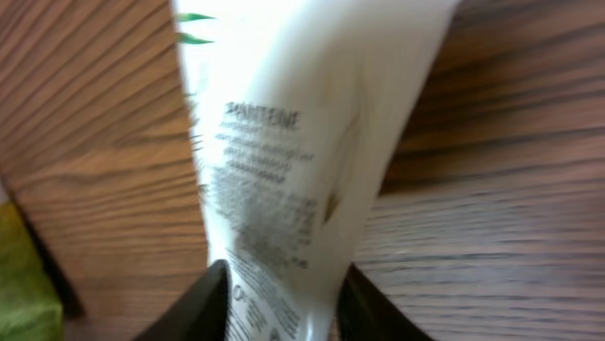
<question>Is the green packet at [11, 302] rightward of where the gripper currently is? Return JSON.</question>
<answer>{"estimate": false}</answer>
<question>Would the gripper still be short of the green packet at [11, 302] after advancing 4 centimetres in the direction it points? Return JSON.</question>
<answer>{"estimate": true}</answer>
